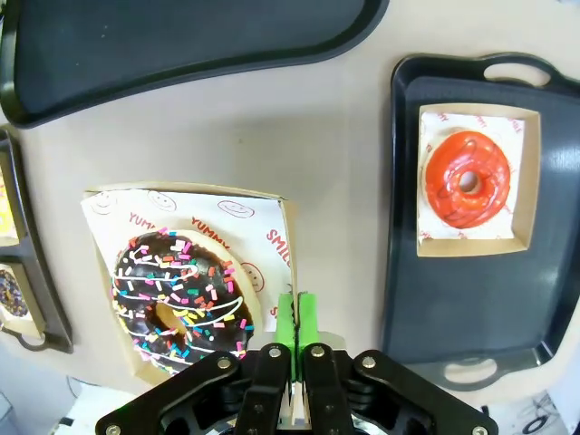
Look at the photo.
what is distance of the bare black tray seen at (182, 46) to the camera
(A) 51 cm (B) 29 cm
(B) 29 cm
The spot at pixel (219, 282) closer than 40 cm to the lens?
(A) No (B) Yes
(B) Yes
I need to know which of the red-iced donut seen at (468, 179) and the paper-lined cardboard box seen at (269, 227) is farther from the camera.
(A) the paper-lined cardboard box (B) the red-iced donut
(B) the red-iced donut
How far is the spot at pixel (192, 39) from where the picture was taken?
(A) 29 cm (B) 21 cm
(A) 29 cm
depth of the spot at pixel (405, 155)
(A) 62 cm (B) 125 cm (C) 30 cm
(C) 30 cm
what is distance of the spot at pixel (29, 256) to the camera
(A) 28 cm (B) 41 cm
(B) 41 cm
